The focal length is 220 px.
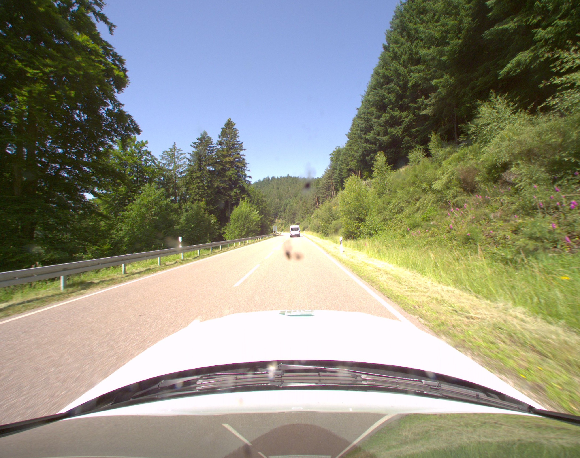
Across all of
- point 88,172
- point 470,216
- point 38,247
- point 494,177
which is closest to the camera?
point 470,216

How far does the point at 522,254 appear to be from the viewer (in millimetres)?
5678

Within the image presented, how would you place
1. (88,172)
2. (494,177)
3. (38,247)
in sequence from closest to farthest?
(494,177) < (38,247) < (88,172)

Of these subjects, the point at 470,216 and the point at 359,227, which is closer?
the point at 470,216

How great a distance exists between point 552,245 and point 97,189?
930 inches

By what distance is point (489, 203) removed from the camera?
948 cm

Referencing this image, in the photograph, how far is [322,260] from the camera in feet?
34.8

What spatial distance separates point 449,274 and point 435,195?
10.4m

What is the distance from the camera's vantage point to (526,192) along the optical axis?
7.22 metres

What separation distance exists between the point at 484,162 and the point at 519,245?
7.01 m

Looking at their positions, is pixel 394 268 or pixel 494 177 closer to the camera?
pixel 394 268

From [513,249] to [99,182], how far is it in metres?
25.6

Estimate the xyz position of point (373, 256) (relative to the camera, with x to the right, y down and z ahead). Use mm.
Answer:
(4213, 1517, 11470)

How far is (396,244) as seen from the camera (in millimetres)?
12828

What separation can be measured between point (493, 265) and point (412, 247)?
4731mm

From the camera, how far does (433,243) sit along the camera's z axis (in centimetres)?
983

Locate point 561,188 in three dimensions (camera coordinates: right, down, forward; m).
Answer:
(7.95, -1.16, 6.46)

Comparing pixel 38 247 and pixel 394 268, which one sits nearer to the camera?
pixel 394 268

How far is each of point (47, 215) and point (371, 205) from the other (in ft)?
76.3

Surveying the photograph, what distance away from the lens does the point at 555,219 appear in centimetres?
595

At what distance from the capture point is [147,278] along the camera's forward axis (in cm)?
729

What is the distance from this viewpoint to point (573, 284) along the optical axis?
166 inches

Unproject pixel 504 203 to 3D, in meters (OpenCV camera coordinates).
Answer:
(8.65, -0.97, 8.94)
